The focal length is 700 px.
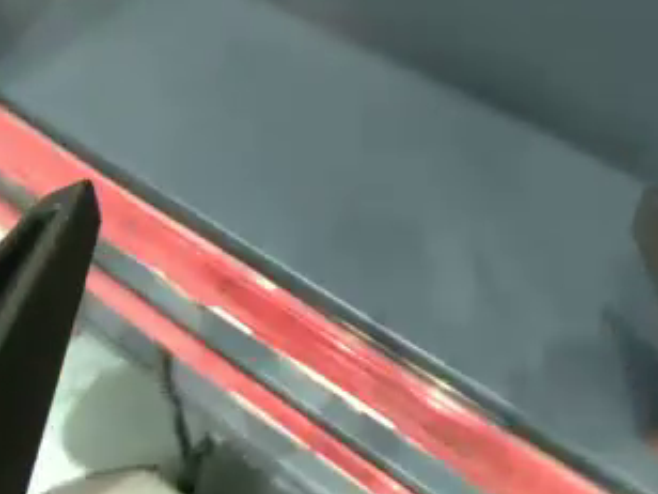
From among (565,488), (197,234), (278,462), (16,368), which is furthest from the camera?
(278,462)

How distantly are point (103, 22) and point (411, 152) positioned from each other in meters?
0.210

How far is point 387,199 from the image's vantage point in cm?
35.6

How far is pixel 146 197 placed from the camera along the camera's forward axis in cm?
36.9

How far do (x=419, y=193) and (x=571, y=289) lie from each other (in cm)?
8.6

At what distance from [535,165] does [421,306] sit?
98 millimetres

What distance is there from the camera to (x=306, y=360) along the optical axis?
336 mm

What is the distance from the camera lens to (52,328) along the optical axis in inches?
4.00

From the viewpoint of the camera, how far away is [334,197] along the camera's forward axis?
0.359 m

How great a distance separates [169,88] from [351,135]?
110mm

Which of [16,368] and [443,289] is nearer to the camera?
[16,368]

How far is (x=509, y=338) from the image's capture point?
0.320m

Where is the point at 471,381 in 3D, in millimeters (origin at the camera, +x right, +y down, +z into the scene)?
(64, 59, 313)

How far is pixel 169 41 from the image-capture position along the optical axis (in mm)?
414

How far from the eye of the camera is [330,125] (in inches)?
14.89

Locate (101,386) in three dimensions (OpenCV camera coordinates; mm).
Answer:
(-393, 242, 1228)

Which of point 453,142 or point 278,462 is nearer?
point 453,142

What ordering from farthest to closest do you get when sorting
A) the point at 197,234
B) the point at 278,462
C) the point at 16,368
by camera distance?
the point at 278,462, the point at 197,234, the point at 16,368

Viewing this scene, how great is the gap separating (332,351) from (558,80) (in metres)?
0.193

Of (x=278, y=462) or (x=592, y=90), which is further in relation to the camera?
(x=278, y=462)

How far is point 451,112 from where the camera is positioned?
1.233 ft

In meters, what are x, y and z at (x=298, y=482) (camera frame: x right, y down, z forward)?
(-0.046, 0.371, 1.119)

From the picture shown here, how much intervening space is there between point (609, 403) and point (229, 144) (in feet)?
0.739
